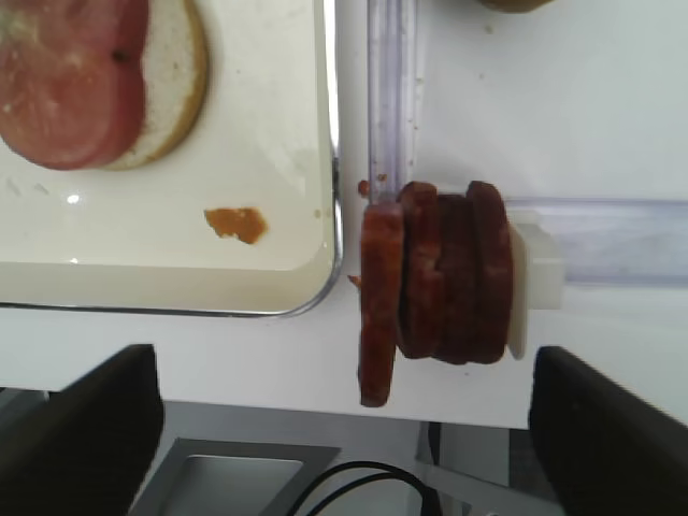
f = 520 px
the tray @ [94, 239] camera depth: 23.1 cm.
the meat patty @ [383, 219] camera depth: 15.0 cm.
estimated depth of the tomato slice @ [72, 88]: 18.6 cm.
